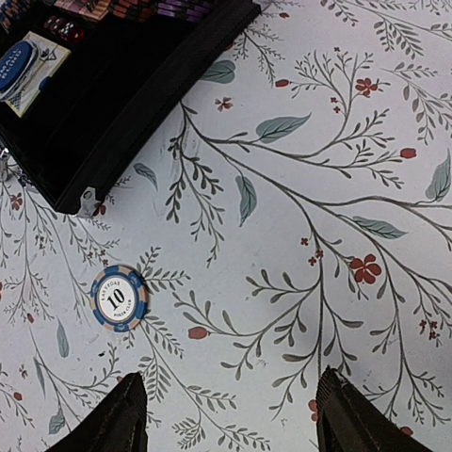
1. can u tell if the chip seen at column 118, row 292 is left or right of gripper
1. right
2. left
2. left
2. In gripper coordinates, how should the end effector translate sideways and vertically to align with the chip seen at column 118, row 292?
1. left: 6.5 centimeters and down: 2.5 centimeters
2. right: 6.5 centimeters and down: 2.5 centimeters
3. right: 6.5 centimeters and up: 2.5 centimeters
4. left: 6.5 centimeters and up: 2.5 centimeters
1. left: 6.5 centimeters and down: 2.5 centimeters
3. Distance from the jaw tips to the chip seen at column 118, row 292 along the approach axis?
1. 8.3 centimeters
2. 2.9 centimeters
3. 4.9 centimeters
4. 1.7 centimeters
1. 8.3 centimeters
